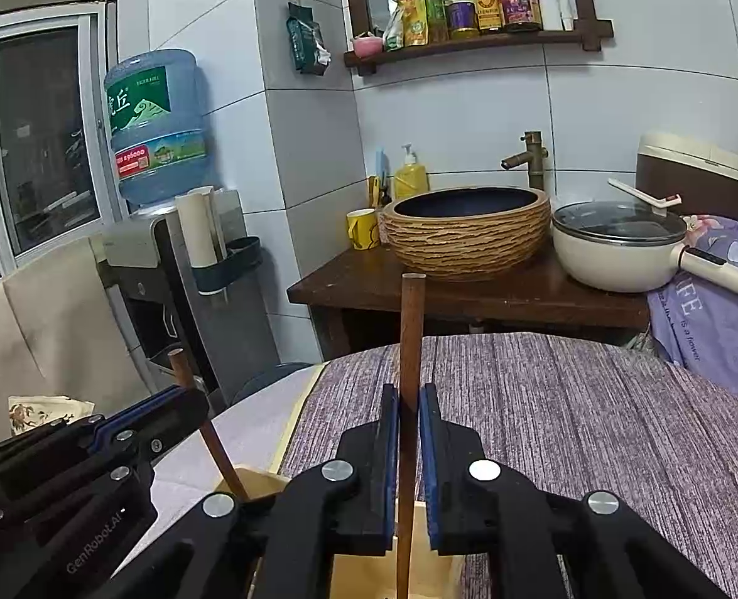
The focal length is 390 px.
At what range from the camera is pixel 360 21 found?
0.96 meters

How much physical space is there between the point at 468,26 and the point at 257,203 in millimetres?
712

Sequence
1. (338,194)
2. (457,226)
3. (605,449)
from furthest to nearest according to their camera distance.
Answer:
(338,194), (457,226), (605,449)

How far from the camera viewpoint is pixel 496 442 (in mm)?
377

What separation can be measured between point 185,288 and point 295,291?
26.9 centimetres

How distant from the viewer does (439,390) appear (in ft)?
1.57

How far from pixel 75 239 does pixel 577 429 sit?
121.7 cm

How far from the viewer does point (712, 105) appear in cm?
60.9

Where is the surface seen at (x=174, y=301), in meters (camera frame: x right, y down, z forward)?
(-0.457, 0.005, 0.827)

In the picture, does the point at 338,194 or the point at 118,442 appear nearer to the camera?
the point at 118,442

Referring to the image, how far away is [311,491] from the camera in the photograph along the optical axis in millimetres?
73

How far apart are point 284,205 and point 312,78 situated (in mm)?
373

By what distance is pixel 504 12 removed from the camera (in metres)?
0.71

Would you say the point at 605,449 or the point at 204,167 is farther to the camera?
the point at 204,167

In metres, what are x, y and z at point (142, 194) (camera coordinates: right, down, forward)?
(-0.576, -0.256, 0.827)

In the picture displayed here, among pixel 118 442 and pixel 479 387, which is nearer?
pixel 118 442

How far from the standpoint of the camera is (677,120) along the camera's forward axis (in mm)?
687

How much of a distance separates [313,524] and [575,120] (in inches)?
42.62

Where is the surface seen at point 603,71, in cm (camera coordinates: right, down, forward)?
(59.6, -59.8, 73.8)

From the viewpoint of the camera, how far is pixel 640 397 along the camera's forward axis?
14.52 inches

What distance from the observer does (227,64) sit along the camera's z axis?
80.4 cm

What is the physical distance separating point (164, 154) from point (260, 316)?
1.722ft

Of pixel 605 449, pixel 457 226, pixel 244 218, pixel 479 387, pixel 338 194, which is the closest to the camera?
pixel 605 449
